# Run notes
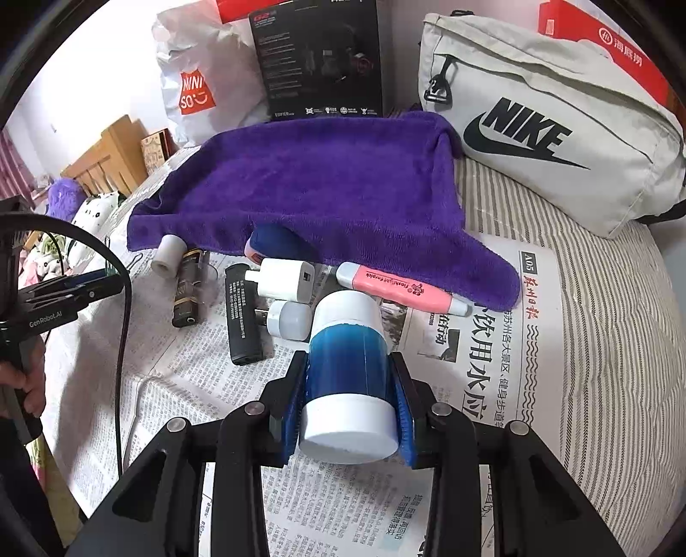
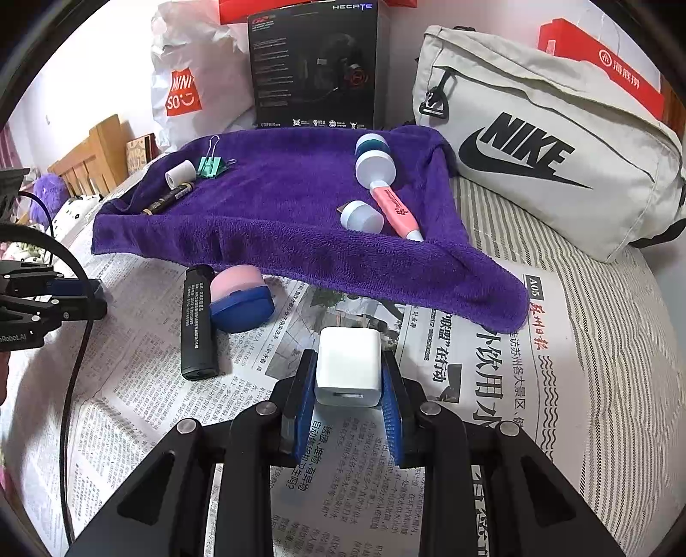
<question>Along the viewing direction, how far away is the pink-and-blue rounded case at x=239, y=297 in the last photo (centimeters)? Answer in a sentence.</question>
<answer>It's about 13.0 cm away.</answer>
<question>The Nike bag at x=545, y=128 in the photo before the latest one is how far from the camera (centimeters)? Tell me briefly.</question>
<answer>Estimated at 16.5 cm.</answer>
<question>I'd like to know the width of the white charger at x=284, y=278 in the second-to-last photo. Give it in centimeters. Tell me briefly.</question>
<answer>Approximately 2.5 cm.</answer>
